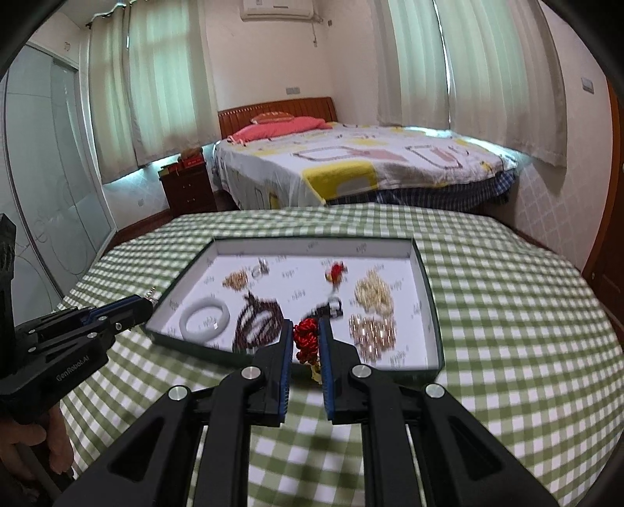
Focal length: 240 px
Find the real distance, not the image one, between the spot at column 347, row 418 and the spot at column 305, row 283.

Approximately 26.2 centimeters

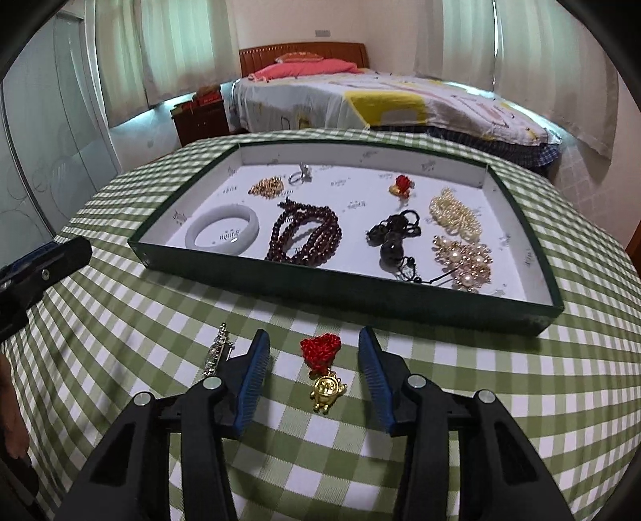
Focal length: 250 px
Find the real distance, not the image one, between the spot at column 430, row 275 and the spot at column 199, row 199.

Approximately 24.4 centimeters

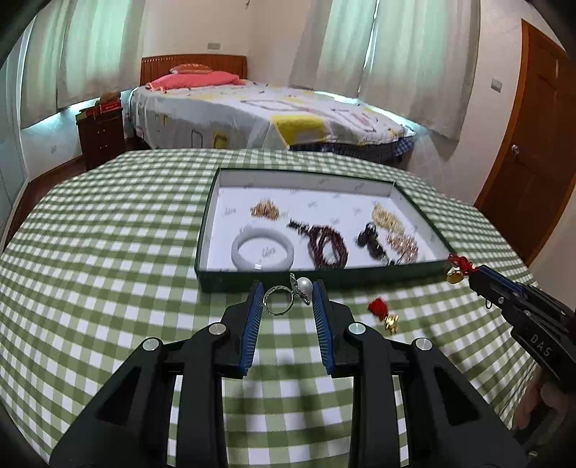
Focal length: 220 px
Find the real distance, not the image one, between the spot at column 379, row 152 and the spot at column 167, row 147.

Approximately 118.3 centimeters

